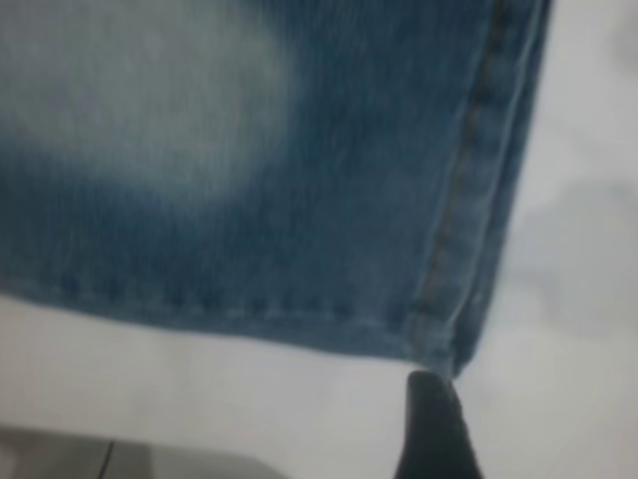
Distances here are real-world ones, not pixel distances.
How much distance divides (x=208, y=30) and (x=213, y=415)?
16.2cm

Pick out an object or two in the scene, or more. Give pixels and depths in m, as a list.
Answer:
- leg [304,190]: 0.243 m

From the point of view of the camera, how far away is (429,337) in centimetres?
24.2

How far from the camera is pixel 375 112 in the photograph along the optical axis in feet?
0.75

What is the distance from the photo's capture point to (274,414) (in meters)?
0.28

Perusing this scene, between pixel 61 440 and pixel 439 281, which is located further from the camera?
pixel 61 440

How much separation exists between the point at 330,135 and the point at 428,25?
0.160 ft

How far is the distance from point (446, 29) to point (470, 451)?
157mm

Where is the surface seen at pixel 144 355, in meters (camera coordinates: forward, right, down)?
(0.296, -0.078, 0.052)

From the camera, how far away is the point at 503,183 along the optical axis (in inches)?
8.78

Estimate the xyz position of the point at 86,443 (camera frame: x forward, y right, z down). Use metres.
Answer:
(0.322, -0.112, 0.099)

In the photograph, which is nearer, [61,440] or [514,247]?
[514,247]

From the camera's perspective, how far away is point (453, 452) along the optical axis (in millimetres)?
95

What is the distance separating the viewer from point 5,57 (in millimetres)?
269

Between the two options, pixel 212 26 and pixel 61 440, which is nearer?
pixel 212 26

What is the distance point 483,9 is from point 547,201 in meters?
0.07

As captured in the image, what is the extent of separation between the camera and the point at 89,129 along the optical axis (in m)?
0.27

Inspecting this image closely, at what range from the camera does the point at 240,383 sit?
11.13 inches
